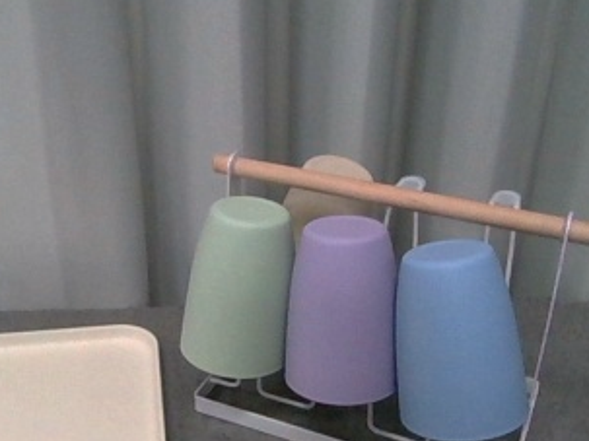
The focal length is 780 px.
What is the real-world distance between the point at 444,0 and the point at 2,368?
1.534 feet

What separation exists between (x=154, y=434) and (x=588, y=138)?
449mm

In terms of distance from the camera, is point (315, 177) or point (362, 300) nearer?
point (362, 300)

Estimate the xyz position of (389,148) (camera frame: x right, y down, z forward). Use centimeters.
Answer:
(8.2, -6.1, 70.0)

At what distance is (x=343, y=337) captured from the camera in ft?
1.566

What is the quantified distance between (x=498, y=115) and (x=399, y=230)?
0.201 metres

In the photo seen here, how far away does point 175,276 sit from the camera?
723 millimetres

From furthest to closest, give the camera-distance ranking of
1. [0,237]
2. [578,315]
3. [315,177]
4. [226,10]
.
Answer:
1. [578,315]
2. [0,237]
3. [226,10]
4. [315,177]

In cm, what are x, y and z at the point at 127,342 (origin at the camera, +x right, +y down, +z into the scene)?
(-14.3, 10.5, 64.7)

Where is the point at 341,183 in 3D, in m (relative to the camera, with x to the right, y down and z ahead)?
(0.030, -0.024, 0.528)

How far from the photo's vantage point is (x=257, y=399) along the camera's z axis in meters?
0.571

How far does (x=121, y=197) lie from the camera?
2.211ft

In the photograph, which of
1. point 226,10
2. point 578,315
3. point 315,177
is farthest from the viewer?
point 578,315

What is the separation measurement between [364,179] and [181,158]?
20.7 centimetres

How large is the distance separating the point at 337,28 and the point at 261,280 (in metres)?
0.248

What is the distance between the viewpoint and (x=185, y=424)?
1.825 feet

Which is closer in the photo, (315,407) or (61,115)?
(315,407)

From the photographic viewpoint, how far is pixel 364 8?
62.9cm

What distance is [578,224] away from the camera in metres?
0.463

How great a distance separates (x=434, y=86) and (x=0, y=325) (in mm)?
434

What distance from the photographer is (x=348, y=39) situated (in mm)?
643

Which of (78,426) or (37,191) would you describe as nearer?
(78,426)

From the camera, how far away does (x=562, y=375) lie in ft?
2.073
